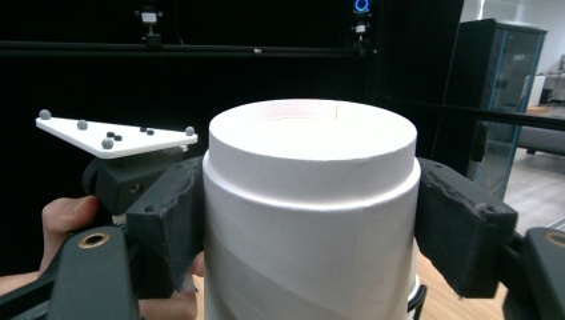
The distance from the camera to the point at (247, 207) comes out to 0.069 meters.
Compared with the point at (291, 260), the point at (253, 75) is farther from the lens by 1.157 meters.
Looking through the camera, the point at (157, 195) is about 0.074 meters away.
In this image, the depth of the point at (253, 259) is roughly 0.072 meters.
